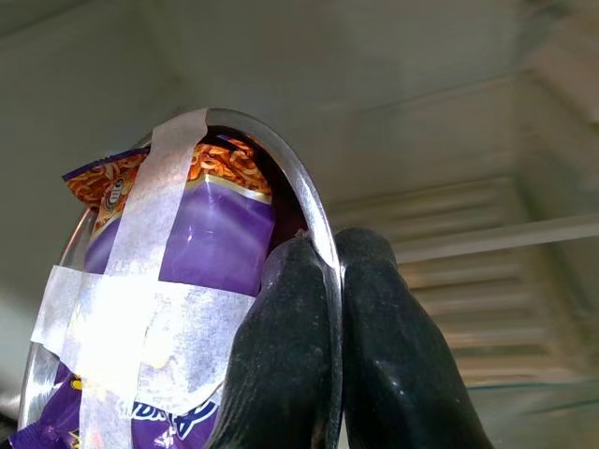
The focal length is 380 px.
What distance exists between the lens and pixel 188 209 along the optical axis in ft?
0.388

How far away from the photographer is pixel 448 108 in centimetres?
38.3

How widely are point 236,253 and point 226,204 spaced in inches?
0.61

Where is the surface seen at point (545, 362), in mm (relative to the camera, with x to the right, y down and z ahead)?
(192, 111, 296)

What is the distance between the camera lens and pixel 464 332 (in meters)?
0.330

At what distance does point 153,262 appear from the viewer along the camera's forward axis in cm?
11.8

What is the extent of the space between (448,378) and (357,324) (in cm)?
1.6

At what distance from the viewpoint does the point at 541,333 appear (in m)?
0.310

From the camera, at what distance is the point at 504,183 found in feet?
1.389

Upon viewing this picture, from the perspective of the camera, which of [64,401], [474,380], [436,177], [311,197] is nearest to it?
[311,197]

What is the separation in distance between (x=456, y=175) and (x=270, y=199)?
372mm

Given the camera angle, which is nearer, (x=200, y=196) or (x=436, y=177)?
(x=200, y=196)

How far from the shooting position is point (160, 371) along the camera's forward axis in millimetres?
109

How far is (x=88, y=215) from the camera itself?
17.7cm

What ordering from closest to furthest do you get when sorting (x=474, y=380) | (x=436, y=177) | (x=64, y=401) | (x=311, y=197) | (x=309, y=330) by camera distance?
1. (x=309, y=330)
2. (x=311, y=197)
3. (x=64, y=401)
4. (x=474, y=380)
5. (x=436, y=177)

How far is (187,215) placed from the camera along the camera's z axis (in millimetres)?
118

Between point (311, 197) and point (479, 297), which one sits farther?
point (479, 297)

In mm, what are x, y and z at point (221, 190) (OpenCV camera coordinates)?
(-25, -10, 119)

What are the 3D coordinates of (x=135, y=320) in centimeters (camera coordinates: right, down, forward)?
(-5.1, 3.1, 11.6)

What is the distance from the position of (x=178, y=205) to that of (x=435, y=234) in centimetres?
34.2

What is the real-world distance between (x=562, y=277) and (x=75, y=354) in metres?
0.374

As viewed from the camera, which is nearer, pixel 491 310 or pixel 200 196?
pixel 200 196

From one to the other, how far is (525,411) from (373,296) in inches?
11.58
